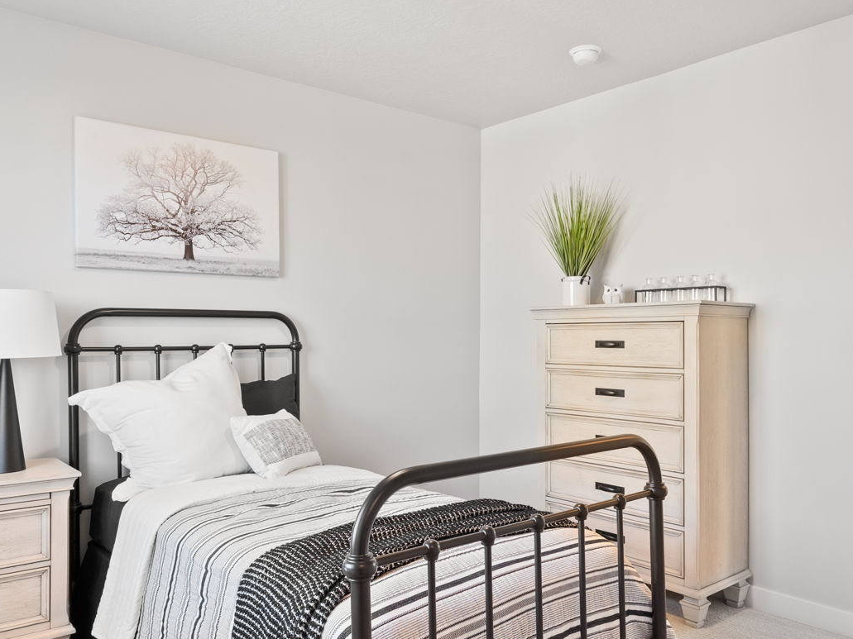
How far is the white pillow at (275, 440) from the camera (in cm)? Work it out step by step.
Edges: (242, 454), (308, 433)
Actual span ≈ 27.9 cm
Span in pixels = √((308 − 242)² + (454 − 433)²) = 69 px
Focal length ≈ 770 px
Depth = focal length × actual span ÷ span in pixels = 770 × 27.9 ÷ 69 = 311.3 cm
